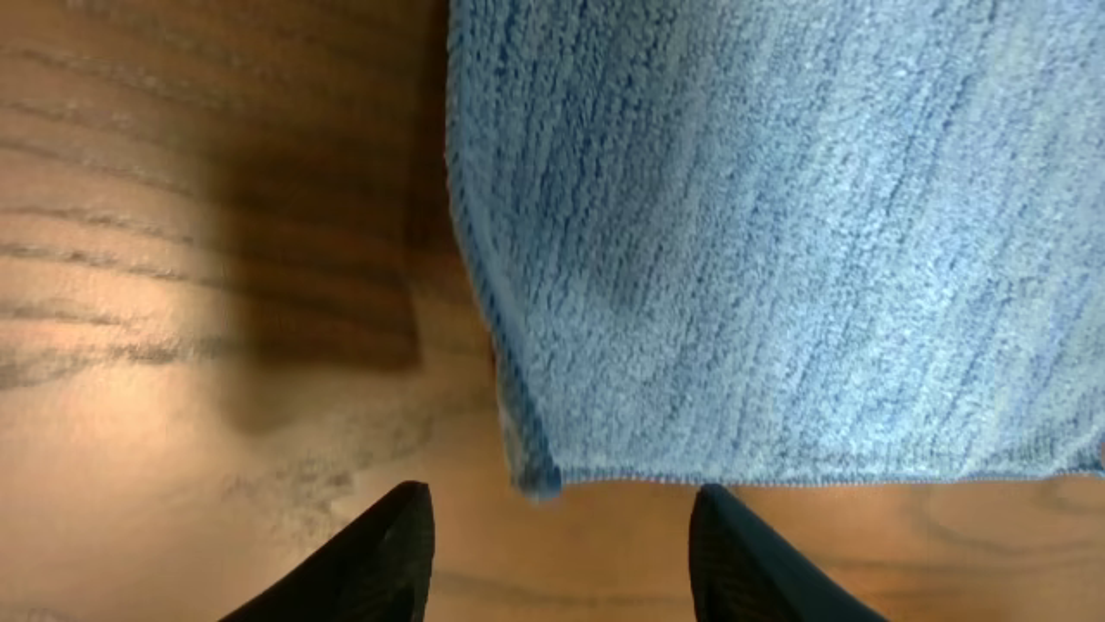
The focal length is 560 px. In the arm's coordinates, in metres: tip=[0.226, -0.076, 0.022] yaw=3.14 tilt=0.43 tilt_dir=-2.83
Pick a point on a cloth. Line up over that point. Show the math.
Cloth: pixel (777, 187)
Going straight down, the gripper lands at: (490, 415)
Error right in the image ≈ 0.070 m
Error up in the image ≈ 0.048 m
Image right, in the arm's axes = (cos(yaw), sin(yaw)) = (cos(3.14), sin(3.14)) = (-1.000, 0.002)
Image up, in the arm's axes = (-sin(yaw), cos(yaw)) = (-0.002, -1.000)
Move = error right * image right + error up * image up = 0.070 * (-1.000, 0.002) + 0.048 * (-0.002, -1.000) = (-0.070, -0.048) m
Target = tip + move = (0.226, -0.076) + (-0.070, -0.048) = (0.156, -0.124) m
Distance to move = sqrt((-0.070)^2 + (-0.048)^2) = 0.085 m
Already lined up (within 0.02 m)? 0.085 >= 0.02, so no
